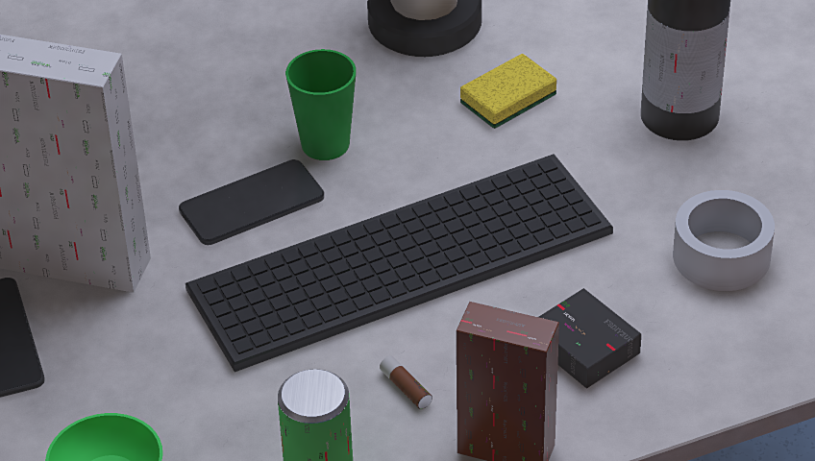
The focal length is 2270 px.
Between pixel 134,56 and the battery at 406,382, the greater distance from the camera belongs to pixel 134,56.
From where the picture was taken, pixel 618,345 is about two hundred twenty-four centimetres away.
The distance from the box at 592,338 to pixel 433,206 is twenty-six centimetres.
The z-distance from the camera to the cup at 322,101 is two hundred forty-two centimetres.
